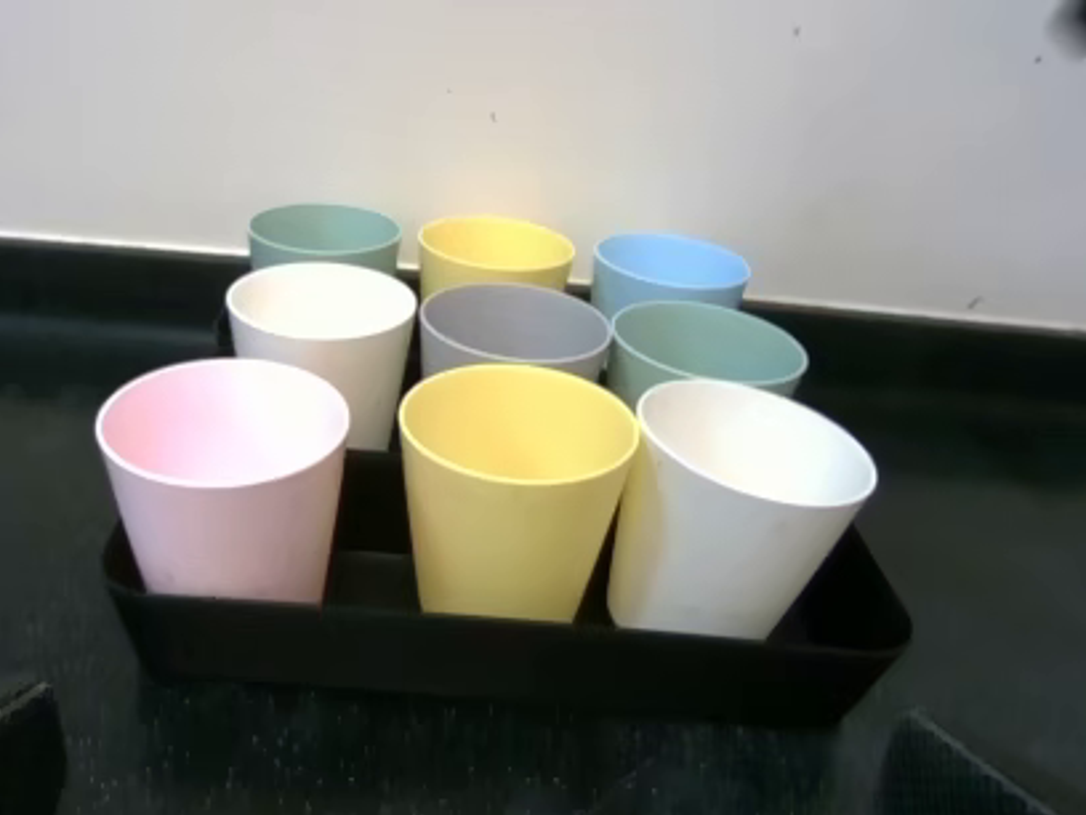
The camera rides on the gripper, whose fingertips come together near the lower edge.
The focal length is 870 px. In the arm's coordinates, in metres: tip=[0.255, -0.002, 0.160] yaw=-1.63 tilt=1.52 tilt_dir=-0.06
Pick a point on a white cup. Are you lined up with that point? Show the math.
White cup: at (738, 502)
Spot straight below the gripper: below the image
Gap right in the image ≈ 0.084 m
Gap up in the image ≈ 0.154 m
Image right, in the arm's axes = (cos(yaw), sin(yaw)) = (cos(-1.63), sin(-1.63)) = (-0.059, -0.998)
Image up, in the arm's axes = (-sin(yaw), cos(yaw)) = (0.998, -0.059)
Move = gap right · image right + gap up · image up = 0.084 · (-0.059, -0.998) + 0.154 · (0.998, -0.059) = (0.149, -0.093) m
Target = tip + move = (0.255, -0.002) + (0.149, -0.093) = (0.404, -0.095) m
Distance to move = √(0.149² + (-0.093)²) = 0.176 m
Lined up (within 0.02 m)? 0.176 ≥ 0.02, so no
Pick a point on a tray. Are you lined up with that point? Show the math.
Tray: at (499, 653)
Spot straight below the gripper: below the image
Gap right in the image ≈ 0.022 m
Gap up in the image ≈ 0.149 m
Image right, in the arm's axes = (cos(yaw), sin(yaw)) = (cos(-1.63), sin(-1.63)) = (-0.059, -0.998)
Image up, in the arm's axes = (-sin(yaw), cos(yaw)) = (0.998, -0.059)
Move = gap right · image right + gap up · image up = 0.022 · (-0.059, -0.998) + 0.149 · (0.998, -0.059) = (0.147, -0.031) m
Target = tip + move = (0.255, -0.002) + (0.147, -0.031) = (0.402, -0.033) m
Distance to move = √(0.147² + (-0.031)²) = 0.150 m
Lined up (within 0.02 m)? 0.150 ≥ 0.02, so no
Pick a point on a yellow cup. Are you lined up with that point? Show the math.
Yellow cup: at (520, 491)
Spot straight below the gripper: below the image
Gap right in the image ≈ 0.021 m
Gap up in the image ≈ 0.153 m
Image right, in the arm's axes = (cos(yaw), sin(yaw)) = (cos(-1.63), sin(-1.63)) = (-0.059, -0.998)
Image up, in the arm's axes = (-sin(yaw), cos(yaw)) = (0.998, -0.059)
Move = gap right · image right + gap up · image up = 0.021 · (-0.059, -0.998) + 0.153 · (0.998, -0.059) = (0.151, -0.030) m
Target = tip + move = (0.255, -0.002) + (0.151, -0.030) = (0.406, -0.032) m
Distance to move = √(0.151² + (-0.030)²) = 0.154 m
Lined up (within 0.02 m)? 0.154 ≥ 0.02, so no
